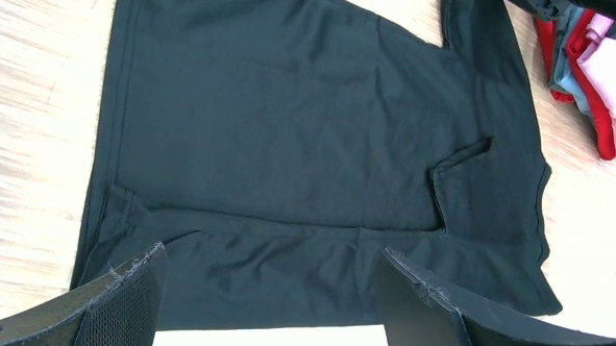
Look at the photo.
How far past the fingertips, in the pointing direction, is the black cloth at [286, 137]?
About 222 millimeters.
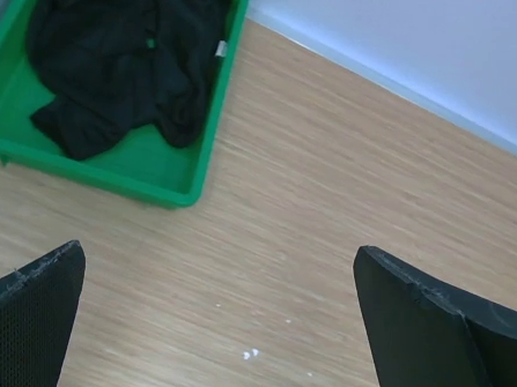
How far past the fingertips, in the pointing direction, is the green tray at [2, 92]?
About 321 millimeters.
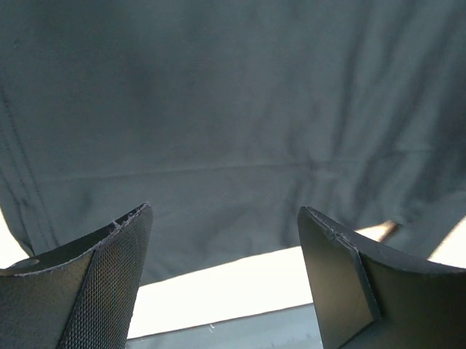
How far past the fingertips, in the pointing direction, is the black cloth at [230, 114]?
About 93 millimeters.
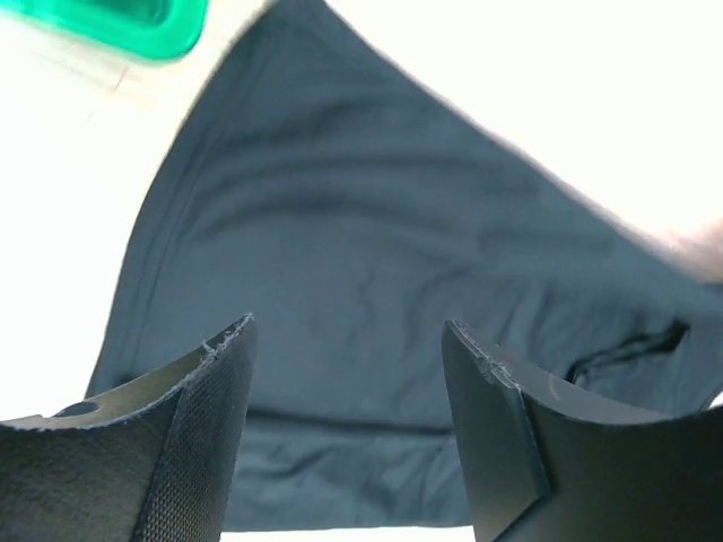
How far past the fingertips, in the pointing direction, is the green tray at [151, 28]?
About 81 millimeters.
